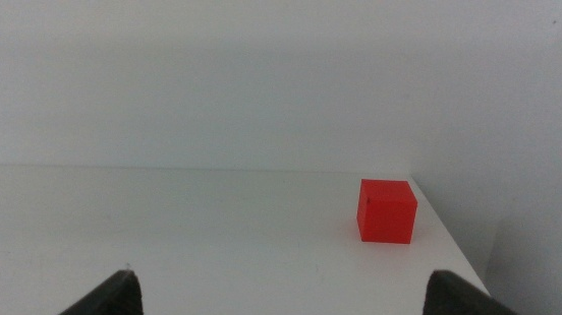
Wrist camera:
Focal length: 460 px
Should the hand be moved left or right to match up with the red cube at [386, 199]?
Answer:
Right.
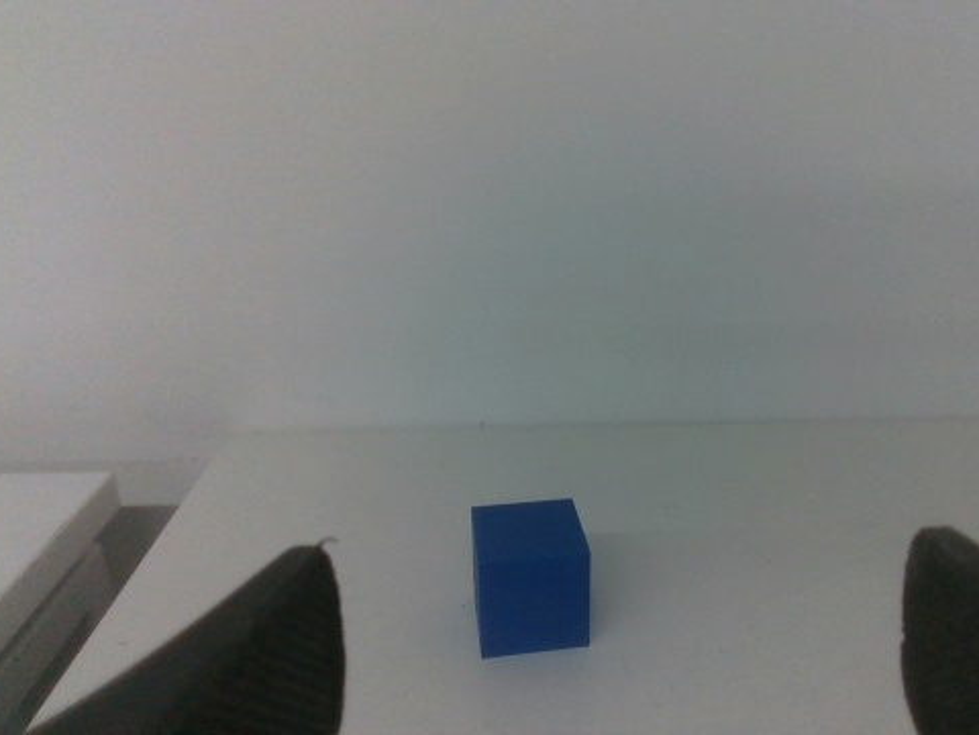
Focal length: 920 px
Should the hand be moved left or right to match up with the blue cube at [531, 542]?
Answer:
Left.
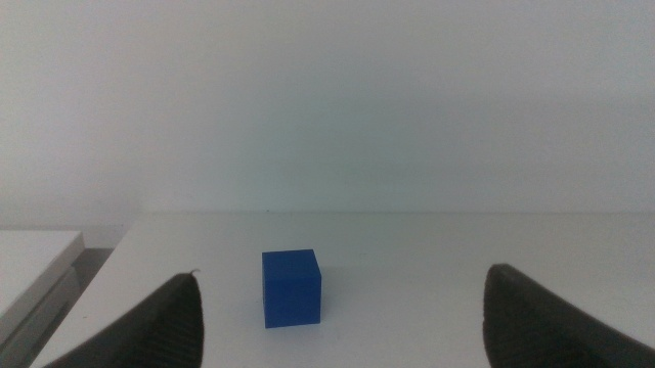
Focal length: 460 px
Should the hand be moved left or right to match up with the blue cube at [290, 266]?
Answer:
Left.
